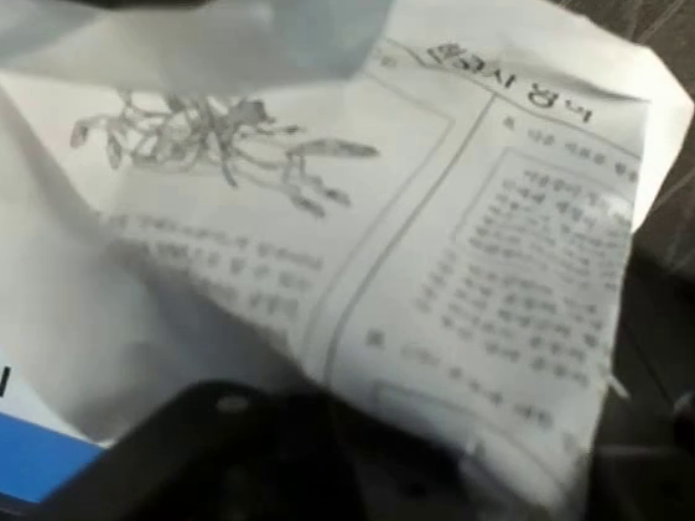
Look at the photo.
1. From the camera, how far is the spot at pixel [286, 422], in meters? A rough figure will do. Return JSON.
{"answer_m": 0.12}
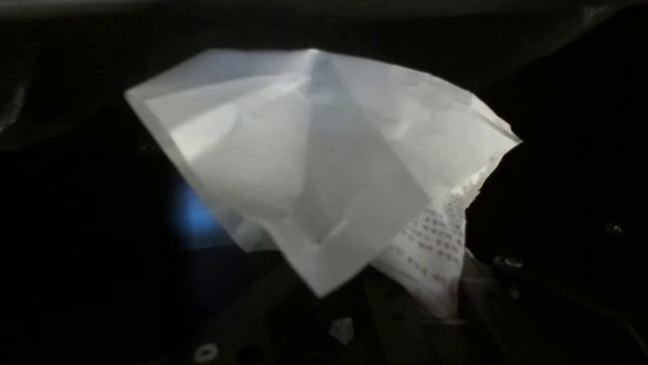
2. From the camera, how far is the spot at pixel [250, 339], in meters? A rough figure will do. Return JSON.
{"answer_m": 0.08}
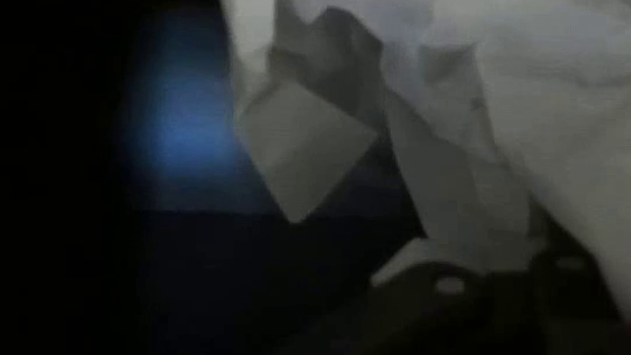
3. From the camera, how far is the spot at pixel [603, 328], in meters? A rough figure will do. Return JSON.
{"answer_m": 0.10}
